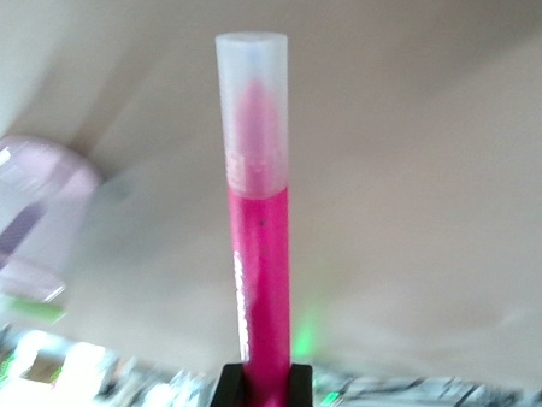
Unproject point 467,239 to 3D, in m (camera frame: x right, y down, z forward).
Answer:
(0.159, 0.029, 0.365)

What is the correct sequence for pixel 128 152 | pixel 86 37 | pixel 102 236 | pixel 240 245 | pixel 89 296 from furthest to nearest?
pixel 89 296, pixel 102 236, pixel 128 152, pixel 86 37, pixel 240 245

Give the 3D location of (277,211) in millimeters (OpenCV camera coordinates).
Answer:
(2, 2, 121)

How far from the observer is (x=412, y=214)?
0.349 m

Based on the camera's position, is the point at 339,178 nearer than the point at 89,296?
Yes

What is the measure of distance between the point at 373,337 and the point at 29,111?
528mm

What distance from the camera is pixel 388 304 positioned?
530 mm

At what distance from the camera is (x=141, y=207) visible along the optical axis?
429mm

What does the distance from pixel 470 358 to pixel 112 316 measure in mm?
620

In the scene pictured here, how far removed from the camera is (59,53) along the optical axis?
274 millimetres

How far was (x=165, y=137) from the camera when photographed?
32.6 centimetres

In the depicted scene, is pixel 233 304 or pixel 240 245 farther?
pixel 233 304

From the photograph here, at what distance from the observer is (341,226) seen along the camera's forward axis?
1.274 ft

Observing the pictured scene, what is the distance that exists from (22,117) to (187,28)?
0.554 ft

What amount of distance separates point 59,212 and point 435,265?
0.323 metres

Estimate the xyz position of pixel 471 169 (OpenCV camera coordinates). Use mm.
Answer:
(127, -22, 288)

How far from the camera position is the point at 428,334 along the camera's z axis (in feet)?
1.985

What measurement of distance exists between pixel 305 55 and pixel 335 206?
14.8 cm

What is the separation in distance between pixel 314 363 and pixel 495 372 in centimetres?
33.7

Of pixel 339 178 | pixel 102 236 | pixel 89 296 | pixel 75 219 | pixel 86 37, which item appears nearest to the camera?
pixel 86 37

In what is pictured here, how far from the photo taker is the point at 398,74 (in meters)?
0.235

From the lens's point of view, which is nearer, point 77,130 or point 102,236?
point 77,130

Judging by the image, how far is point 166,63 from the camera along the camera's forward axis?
0.263 m
